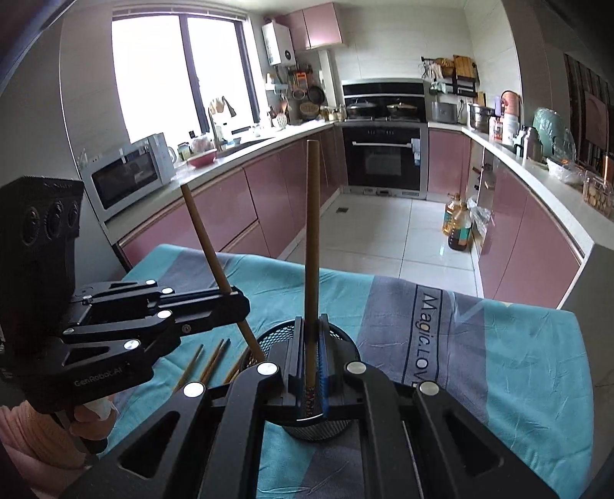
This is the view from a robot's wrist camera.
How far off is pixel (397,190) from whoever took this picture?
(A) 4.41 meters
(B) 2.18 meters
Answer:
(B)
How far into the scene is pixel (453,194), counting from the camera?
(A) 1.92 meters
(B) 1.11 meters
(C) 0.64 meters
Answer:
(A)
What's the distance from my viewpoint to pixel (283,200)?
(A) 0.77 meters
(B) 0.20 meters
(C) 0.39 meters
(D) 1.50 meters
Answer:
(D)
I need the actual distance from pixel (218,246) to pixel (360,349), not the on-screen one.
(A) 0.47 meters
(B) 0.93 meters
Answer:
(B)
Is pixel (218,246) more distant from the camera than 0.5 meters?
(A) Yes
(B) No
Answer:
(A)
